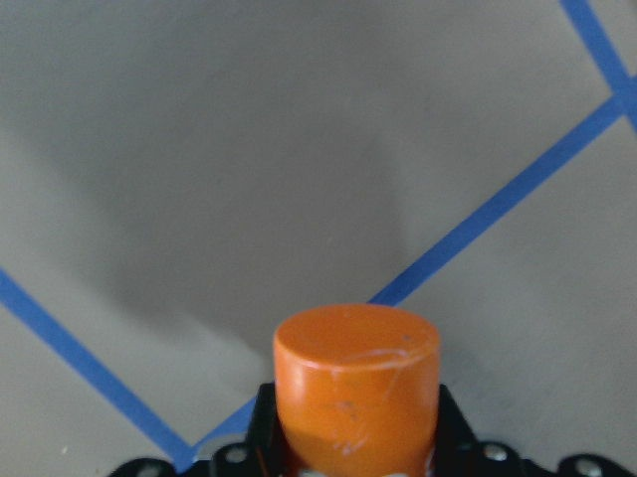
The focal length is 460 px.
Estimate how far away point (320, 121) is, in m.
0.178
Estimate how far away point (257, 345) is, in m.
0.193
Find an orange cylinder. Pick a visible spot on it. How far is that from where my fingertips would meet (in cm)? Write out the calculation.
Where the fingertips would meet: pixel (356, 405), depth ≈ 16.0 cm
Orange cylinder: pixel (356, 367), depth ≈ 12.1 cm
Forward = object depth − fingertip depth = 12.1 − 16.0 = -3.9 cm
Right of the fingertips ≈ -0.3 cm
Down from the fingertips ≈ -2.4 cm
Distance = √(forward² + right² + down²) = √((-3.9)² + (-0.3)² + (-2.4)²) = 4.6 cm
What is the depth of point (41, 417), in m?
0.188
